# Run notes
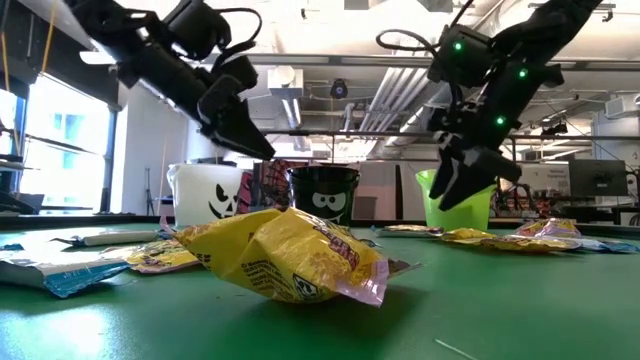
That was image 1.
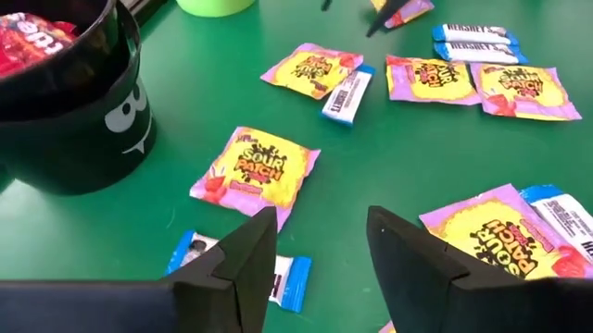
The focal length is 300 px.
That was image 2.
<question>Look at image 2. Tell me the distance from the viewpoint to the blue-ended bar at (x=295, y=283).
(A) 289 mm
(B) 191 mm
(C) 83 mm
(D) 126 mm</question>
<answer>B</answer>
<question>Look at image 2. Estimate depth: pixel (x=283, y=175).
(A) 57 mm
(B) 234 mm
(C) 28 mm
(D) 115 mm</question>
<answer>B</answer>
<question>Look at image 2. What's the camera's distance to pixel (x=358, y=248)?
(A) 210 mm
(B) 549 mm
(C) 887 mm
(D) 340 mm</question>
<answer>A</answer>
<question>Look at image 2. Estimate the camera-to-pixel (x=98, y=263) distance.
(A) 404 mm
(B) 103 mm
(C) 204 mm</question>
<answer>C</answer>
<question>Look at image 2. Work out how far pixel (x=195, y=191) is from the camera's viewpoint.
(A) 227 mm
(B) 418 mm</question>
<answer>A</answer>
